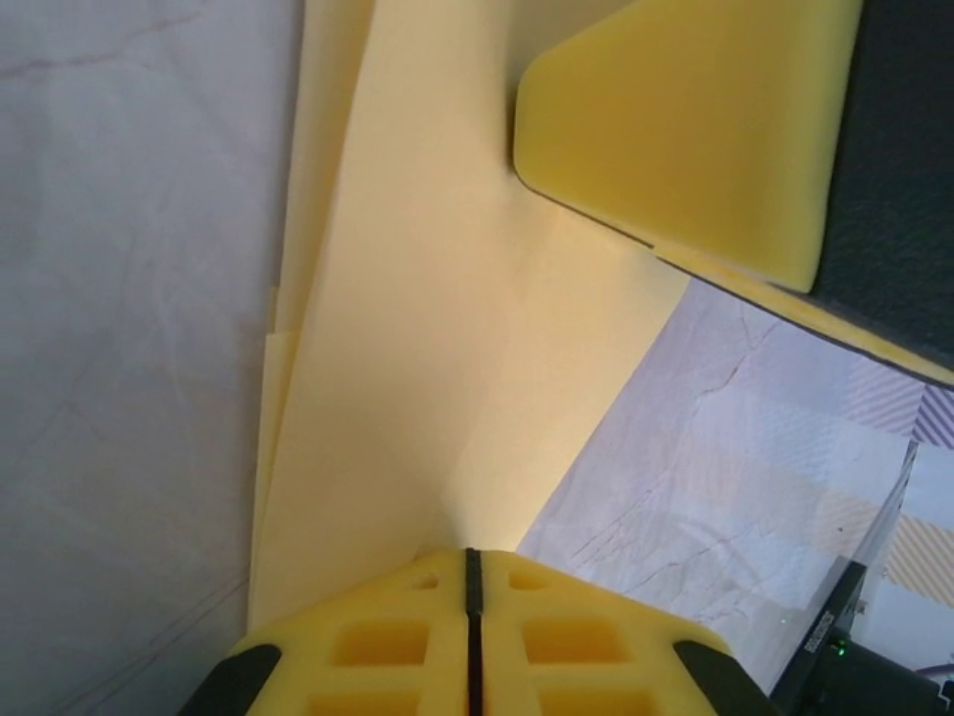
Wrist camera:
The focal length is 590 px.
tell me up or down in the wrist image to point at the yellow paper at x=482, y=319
Up in the wrist-cam view.
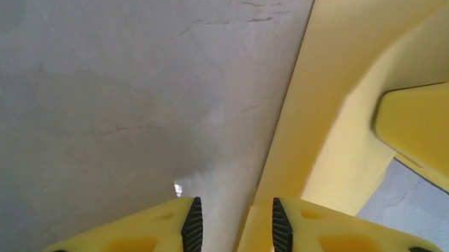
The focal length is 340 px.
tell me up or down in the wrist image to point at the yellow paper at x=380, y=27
Up in the wrist-cam view.
